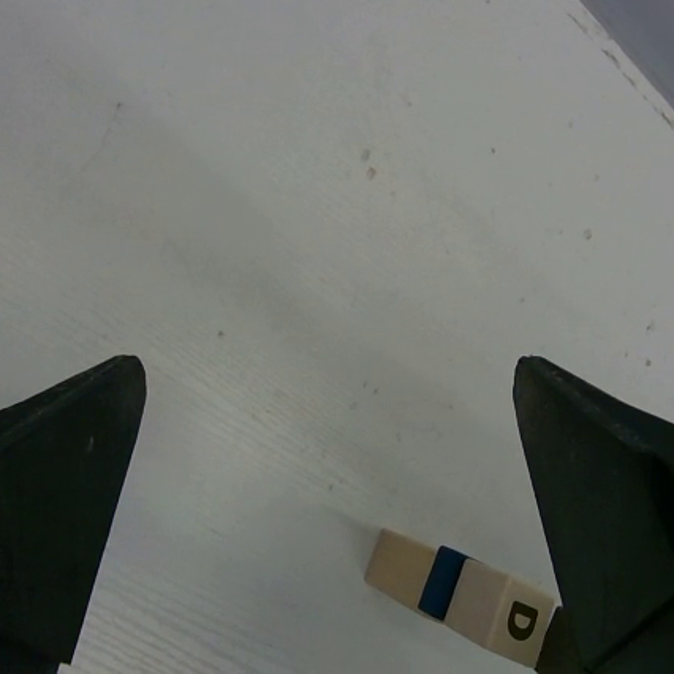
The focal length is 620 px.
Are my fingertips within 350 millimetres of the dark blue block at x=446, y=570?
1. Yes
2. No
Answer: 1
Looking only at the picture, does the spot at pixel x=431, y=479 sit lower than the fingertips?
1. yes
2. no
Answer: 1
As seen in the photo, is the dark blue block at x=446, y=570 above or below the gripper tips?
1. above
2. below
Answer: 2
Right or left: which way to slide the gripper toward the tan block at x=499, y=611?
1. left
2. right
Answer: 2
